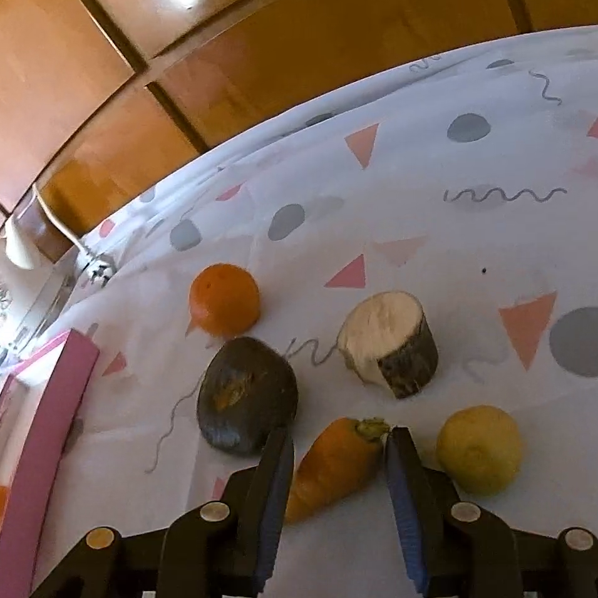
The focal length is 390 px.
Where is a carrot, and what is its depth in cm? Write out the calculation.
Pixel: (341, 462)
Edge pixels: (306, 452), (361, 488)
Span in pixels = sqrt((361 - 306)^2 + (488 - 452)^2) = 66 px
Actual span: about 2.1 cm
Distance from the camera = focal length * actual span / span in pixels = 390 * 2.1 / 66 = 12.4 cm
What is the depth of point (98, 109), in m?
0.34
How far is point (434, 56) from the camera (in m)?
0.29
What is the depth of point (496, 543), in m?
0.07
